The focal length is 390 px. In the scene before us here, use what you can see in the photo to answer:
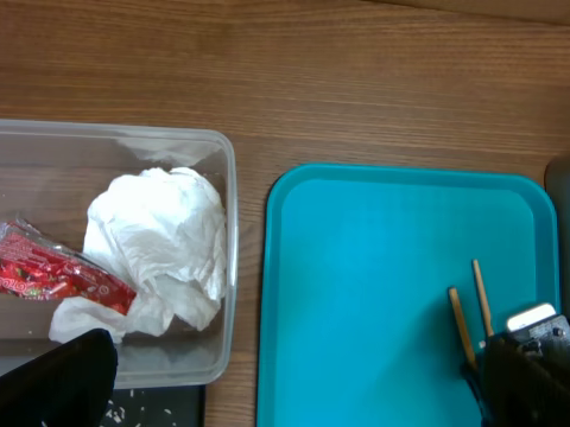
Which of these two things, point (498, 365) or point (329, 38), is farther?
point (329, 38)

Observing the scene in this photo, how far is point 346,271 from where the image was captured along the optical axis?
38.4 centimetres

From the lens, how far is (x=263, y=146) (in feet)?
1.302

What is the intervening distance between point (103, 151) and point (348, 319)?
10.72 inches

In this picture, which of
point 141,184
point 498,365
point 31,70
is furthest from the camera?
point 31,70

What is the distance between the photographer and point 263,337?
361 millimetres

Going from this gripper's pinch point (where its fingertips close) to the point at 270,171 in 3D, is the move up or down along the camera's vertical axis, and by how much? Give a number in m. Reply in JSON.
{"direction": "up", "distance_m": 0.077}

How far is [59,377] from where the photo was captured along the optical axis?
7.5 cm

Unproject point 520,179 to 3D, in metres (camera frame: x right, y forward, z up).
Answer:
(0.254, 0.402, 0.036)

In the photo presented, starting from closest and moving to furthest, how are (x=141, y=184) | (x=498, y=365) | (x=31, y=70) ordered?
(x=498, y=365) < (x=141, y=184) < (x=31, y=70)

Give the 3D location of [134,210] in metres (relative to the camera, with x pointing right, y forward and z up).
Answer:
(-0.135, 0.352, 0.003)

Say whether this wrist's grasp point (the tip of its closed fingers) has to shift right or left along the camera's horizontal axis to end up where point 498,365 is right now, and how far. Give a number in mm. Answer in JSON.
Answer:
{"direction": "right", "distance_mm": 47}

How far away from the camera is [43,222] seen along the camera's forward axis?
0.368 metres

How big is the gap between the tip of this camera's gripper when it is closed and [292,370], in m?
0.294

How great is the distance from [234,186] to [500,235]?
29.5 centimetres

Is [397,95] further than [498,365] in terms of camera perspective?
Yes

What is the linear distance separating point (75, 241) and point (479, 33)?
489 mm

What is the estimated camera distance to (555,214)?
0.400 metres

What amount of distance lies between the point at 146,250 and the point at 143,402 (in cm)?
13.7

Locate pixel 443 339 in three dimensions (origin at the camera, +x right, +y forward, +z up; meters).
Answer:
(0.161, 0.382, -0.128)

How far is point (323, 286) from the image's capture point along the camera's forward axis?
1.247 feet

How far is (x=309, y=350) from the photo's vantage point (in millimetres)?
370

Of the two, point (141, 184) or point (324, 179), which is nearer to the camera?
point (141, 184)

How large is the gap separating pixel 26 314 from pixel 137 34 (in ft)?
0.952

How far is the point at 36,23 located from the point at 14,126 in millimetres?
175

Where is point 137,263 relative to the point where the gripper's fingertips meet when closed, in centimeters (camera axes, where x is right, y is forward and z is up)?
(-13.2, 24.8, -1.0)

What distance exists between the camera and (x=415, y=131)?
41.4 cm
